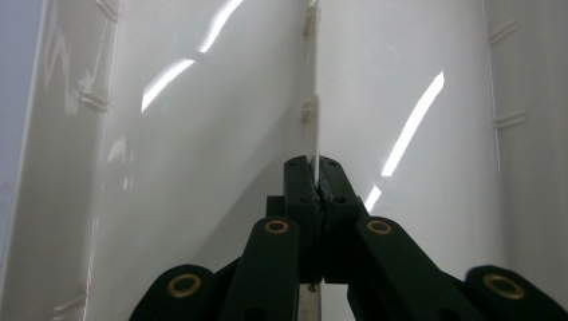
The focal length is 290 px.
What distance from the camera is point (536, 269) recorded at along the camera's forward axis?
0.17 m

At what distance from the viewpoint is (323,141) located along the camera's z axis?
7.10 inches

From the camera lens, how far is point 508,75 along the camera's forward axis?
7.26 inches

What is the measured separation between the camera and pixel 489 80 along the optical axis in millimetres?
194

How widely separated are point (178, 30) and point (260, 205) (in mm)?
121

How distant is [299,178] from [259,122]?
8.3 centimetres

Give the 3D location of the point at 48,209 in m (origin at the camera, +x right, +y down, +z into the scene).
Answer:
(-0.099, 0.020, 0.121)

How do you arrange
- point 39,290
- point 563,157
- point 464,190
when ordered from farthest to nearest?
point 464,190, point 563,157, point 39,290

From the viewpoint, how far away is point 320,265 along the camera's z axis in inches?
3.35

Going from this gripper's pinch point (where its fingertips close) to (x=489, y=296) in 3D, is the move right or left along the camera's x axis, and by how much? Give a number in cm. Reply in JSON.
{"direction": "right", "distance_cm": 3.1}

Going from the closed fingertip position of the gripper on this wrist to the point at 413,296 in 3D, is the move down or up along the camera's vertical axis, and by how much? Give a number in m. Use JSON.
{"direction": "down", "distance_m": 0.018}

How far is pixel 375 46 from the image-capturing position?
0.19 m

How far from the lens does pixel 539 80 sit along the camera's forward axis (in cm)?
16.8

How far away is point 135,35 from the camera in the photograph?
17.8 centimetres

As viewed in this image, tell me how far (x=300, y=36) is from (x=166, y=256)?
15.7cm

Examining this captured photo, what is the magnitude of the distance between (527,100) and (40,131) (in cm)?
25.0

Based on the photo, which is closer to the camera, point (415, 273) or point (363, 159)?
point (415, 273)

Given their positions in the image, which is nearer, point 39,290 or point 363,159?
point 39,290

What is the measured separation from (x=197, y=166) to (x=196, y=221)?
3.2cm

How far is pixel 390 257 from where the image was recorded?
0.214 feet

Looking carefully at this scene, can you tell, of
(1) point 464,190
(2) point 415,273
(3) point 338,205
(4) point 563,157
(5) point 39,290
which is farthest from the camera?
(1) point 464,190

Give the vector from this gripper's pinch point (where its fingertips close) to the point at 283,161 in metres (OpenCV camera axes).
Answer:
(-0.010, -0.007, 0.063)

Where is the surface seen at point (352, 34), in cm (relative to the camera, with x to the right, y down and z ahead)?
(4.5, -8.3, 19.0)

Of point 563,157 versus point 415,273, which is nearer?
point 415,273

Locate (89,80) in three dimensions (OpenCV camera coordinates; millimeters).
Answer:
(-106, -43, 157)

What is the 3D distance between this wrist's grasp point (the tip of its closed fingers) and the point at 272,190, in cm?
6.3

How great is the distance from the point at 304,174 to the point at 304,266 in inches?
1.43
